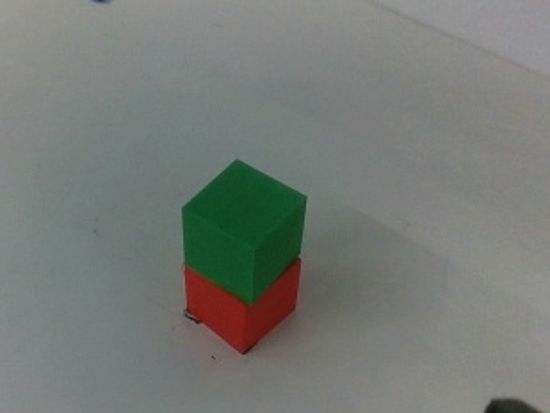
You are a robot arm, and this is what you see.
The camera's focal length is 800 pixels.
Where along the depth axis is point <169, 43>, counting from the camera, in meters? approx. 0.687 meters
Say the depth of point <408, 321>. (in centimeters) approx. 51.4 centimeters
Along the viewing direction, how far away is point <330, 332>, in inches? approx. 19.9 inches
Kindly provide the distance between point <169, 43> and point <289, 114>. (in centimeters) approx. 13.1 centimeters
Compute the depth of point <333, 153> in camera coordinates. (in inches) approx. 24.0 inches
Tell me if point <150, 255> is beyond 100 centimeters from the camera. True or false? false
